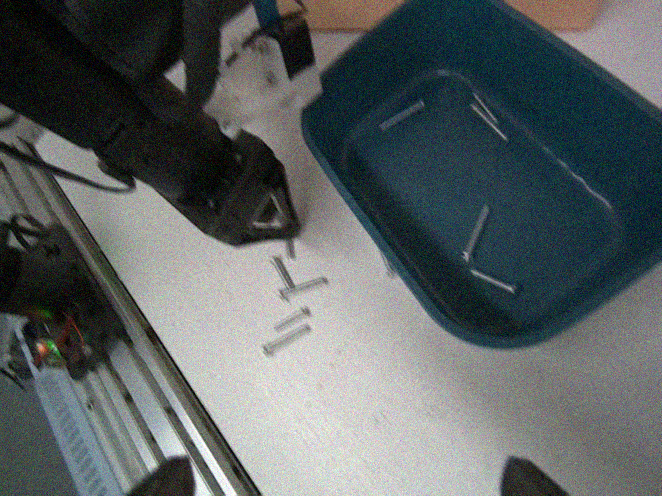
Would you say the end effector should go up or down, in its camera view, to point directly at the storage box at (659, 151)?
Up.
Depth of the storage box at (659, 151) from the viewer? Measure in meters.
About 0.189 metres.
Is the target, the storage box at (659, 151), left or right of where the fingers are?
Right.
